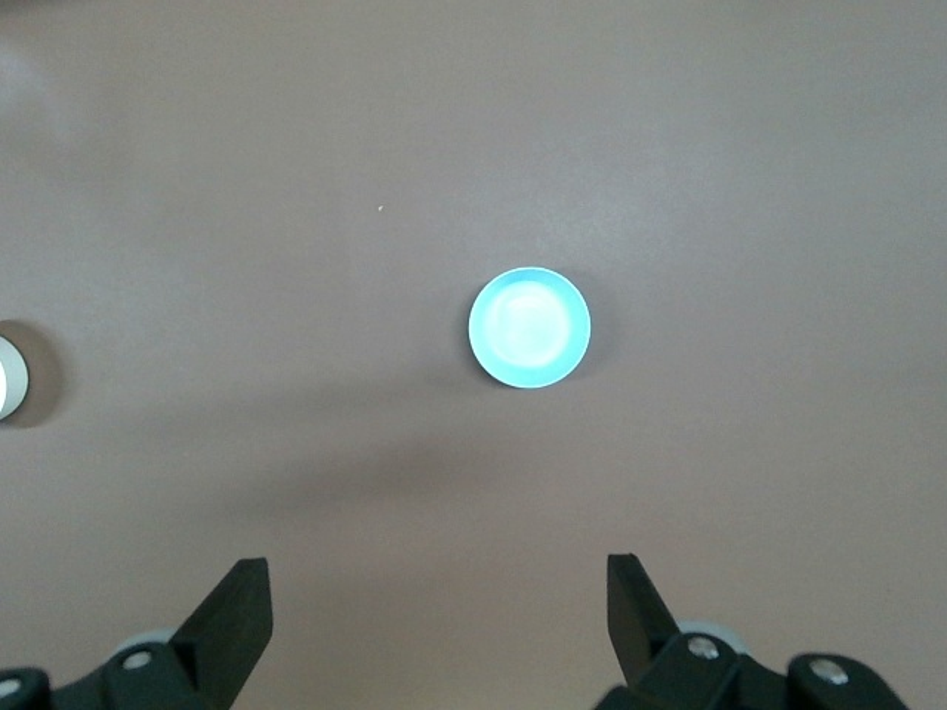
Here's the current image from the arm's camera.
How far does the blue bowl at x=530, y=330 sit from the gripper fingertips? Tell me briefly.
My estimate: 44.2 centimeters.
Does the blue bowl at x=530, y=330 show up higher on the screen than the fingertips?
Yes.
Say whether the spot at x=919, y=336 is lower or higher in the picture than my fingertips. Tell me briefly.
In the picture, the spot at x=919, y=336 appears higher than the fingertips.
